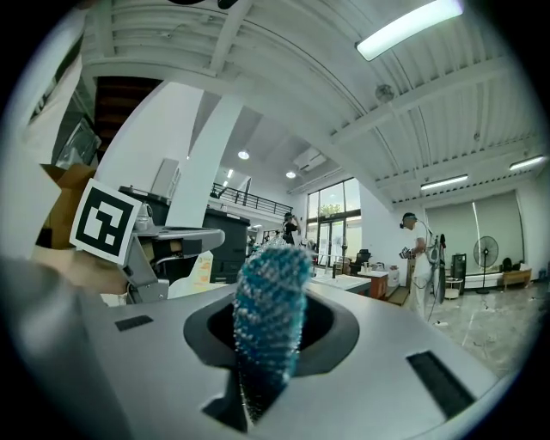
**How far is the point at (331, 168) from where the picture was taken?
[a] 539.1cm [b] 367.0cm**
[a]

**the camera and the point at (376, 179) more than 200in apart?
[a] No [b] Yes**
[a]

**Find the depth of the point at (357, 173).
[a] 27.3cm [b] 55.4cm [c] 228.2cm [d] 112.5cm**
[c]

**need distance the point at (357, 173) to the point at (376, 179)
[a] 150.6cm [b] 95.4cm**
[b]

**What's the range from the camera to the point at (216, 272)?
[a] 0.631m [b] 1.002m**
[b]

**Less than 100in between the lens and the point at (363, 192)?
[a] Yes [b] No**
[b]

